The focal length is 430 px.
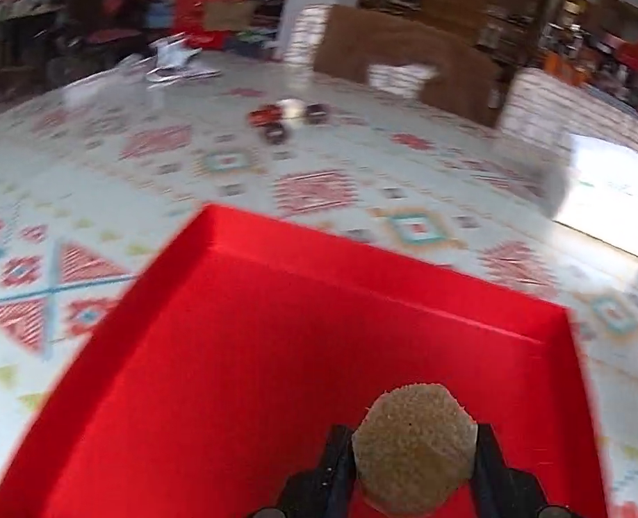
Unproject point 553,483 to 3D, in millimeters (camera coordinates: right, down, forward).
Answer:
(113, 110, 166)

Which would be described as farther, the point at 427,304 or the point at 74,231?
the point at 74,231

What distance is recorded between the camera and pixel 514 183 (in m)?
0.485

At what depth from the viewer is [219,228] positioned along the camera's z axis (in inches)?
10.59

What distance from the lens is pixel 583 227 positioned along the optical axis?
1.331 feet

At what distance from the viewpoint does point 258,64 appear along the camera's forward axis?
759 millimetres

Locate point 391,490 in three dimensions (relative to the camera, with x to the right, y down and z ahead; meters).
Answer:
(0.016, 0.057, 0.094)

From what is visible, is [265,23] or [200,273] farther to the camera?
[265,23]

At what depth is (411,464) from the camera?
0.306ft

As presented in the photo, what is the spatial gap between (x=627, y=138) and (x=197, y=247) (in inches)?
38.10

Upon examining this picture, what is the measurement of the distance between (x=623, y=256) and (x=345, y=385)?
386mm

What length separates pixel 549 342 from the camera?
23.9 cm

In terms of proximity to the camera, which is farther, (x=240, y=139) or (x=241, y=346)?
(x=240, y=139)

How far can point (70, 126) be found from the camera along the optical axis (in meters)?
0.435

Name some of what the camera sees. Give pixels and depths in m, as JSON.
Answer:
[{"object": "red tray", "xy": [150, 413], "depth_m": 0.177}]

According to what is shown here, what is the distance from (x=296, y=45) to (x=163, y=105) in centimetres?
53.0

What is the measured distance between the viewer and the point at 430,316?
0.255 m

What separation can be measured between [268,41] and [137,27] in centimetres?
142.1
